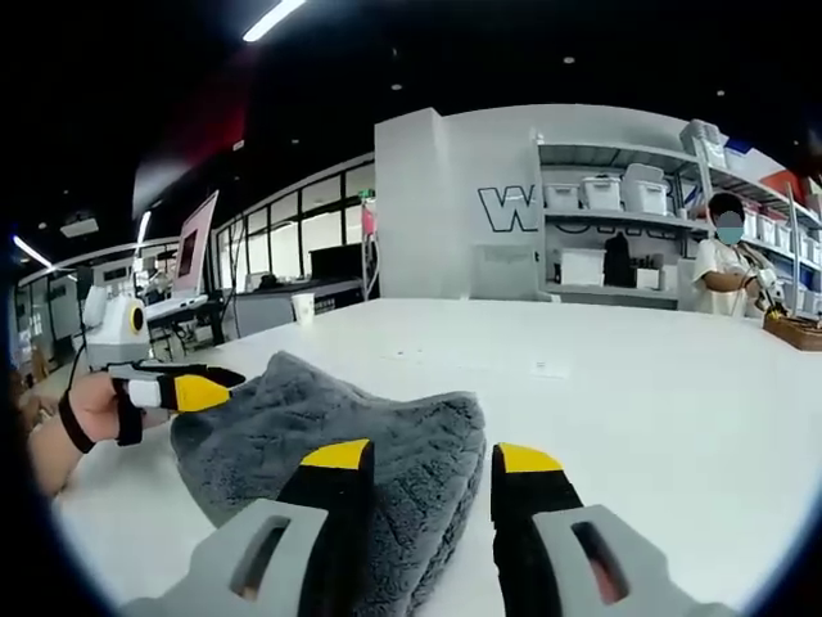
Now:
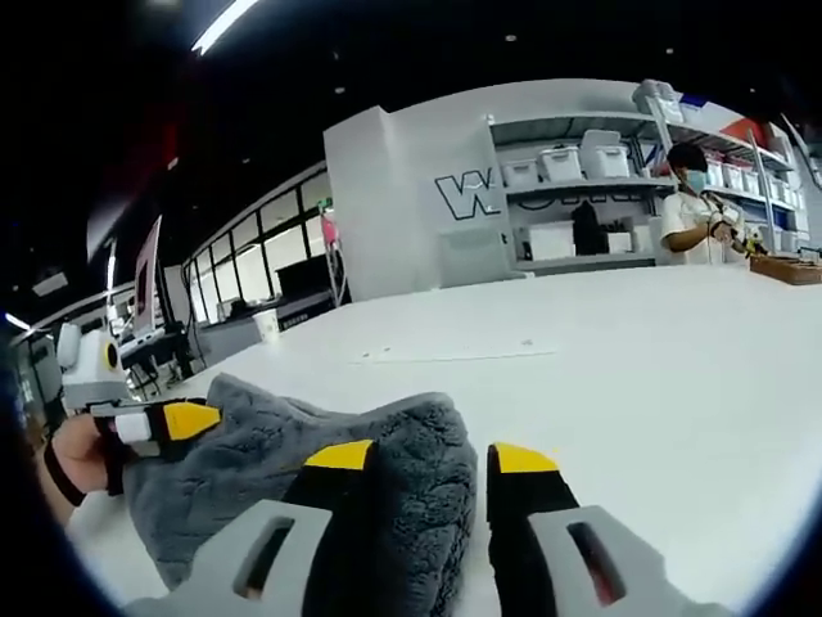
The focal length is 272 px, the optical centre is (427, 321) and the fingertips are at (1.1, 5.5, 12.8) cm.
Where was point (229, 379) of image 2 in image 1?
[290, 357]
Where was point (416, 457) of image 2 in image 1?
[451, 433]
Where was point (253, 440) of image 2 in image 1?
[317, 411]
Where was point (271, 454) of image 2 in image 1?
[331, 425]
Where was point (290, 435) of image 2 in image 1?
[347, 411]
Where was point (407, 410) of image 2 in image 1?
[446, 401]
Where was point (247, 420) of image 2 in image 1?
[311, 394]
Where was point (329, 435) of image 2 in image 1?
[381, 414]
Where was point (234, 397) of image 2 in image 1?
[297, 373]
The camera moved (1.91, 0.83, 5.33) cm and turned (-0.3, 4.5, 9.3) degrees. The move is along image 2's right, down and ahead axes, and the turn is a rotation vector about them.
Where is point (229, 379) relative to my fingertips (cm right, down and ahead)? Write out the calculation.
In image 1: (290, 357)
Lens distortion: too large to triangulate
Depth ≈ 17.8 cm
Right of the camera ≈ -16.5 cm
Down from the camera ≈ 4.8 cm
Offset = (right, down, depth) - fingertips = (-16.5, 4.8, 17.8) - (1.1, 5.5, 12.8) = (-17.6, -0.7, 5.0) cm
Would closing now pinch that exact spot? no
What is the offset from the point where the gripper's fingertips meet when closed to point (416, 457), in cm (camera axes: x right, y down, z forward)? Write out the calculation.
In image 1: (451, 433)
Lens distortion: too large to triangulate
Depth ≈ 10.8 cm
Right of the camera ≈ -0.4 cm
Down from the camera ≈ 5.9 cm
Offset = (right, down, depth) - fingertips = (-0.4, 5.9, 10.8) - (1.1, 5.5, 12.8) = (-1.5, 0.4, -2.0) cm
Would closing now pinch that exact spot? yes
